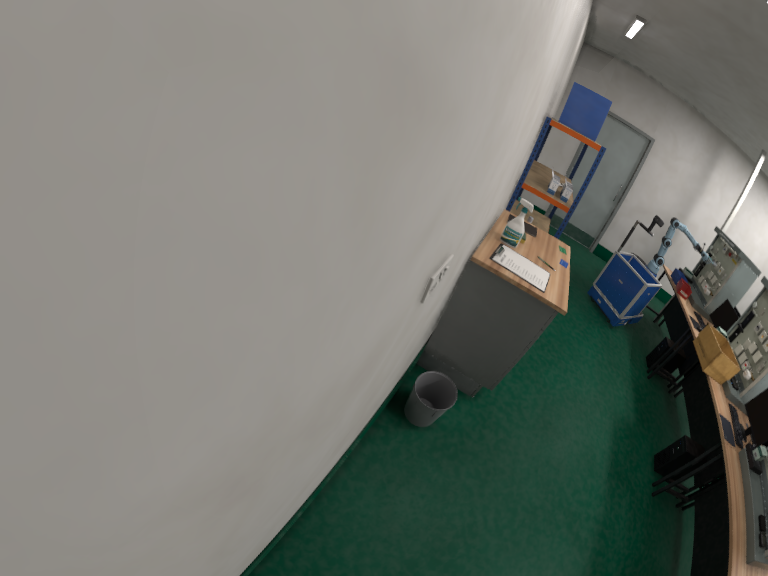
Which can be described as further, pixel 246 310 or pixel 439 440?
pixel 439 440

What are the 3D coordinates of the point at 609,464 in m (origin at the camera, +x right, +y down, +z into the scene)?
(1.645, 1.288, 1.661)

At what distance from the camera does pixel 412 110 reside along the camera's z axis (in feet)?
0.781

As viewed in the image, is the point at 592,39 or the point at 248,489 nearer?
the point at 248,489

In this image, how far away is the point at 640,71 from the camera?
8.557 ft

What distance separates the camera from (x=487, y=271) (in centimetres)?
145.5

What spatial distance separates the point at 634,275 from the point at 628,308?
0.357 metres

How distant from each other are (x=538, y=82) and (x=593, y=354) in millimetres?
2624

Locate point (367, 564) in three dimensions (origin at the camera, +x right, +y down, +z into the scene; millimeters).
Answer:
(-75, 1265, 1070)

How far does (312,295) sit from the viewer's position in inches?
10.39

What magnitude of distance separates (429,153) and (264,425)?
1.148 feet

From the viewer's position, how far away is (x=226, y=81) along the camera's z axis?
0.311 feet

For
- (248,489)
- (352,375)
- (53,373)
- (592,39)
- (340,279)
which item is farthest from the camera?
(592,39)

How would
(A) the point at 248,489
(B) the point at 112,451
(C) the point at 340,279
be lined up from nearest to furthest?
(B) the point at 112,451 < (C) the point at 340,279 < (A) the point at 248,489

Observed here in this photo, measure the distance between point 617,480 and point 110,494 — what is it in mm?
2669

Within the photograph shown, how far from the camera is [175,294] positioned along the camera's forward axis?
0.426 feet

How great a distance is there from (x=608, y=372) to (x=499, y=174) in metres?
2.502

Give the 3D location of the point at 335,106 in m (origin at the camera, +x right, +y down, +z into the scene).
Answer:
(-0.028, -0.103, 0.159)

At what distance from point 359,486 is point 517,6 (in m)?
1.775

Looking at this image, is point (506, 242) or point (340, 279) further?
point (506, 242)

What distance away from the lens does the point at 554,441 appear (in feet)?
5.793

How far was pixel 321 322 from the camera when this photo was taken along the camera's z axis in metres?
0.312

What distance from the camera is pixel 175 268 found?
0.404ft
